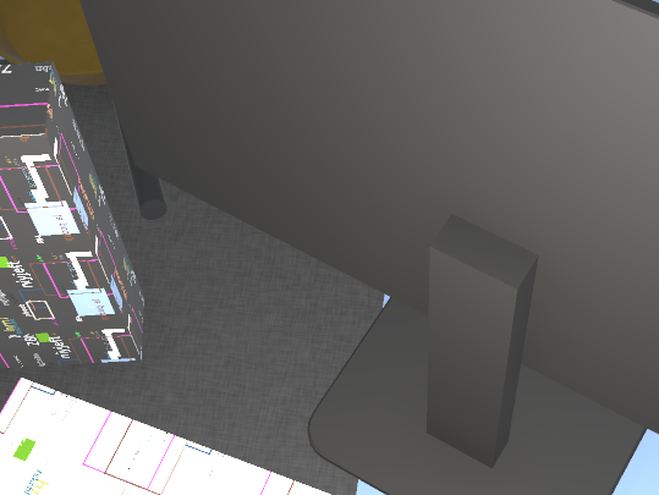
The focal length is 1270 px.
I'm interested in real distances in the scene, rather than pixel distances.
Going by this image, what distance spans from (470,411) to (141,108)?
30.2cm

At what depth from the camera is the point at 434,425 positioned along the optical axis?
92.3 cm

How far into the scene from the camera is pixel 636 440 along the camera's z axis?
3.052 feet

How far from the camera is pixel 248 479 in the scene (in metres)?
0.94

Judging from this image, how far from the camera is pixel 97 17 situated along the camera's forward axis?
77.9cm

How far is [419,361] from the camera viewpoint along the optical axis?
97.4cm

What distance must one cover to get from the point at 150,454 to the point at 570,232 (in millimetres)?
421

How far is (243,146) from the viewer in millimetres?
804

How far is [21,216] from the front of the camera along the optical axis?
32.08 inches

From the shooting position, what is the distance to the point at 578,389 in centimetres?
80.9

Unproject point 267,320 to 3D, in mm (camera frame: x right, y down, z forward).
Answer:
(-50, 58, 1011)

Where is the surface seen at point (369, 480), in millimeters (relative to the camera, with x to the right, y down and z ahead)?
(29, 171, 927)

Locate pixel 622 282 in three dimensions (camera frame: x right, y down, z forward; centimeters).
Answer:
(15.7, 1.9, 68.1)

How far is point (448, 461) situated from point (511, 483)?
0.159ft

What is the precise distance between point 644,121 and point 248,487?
1.587ft

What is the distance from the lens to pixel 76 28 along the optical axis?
3.854ft

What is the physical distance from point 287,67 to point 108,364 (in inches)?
15.18
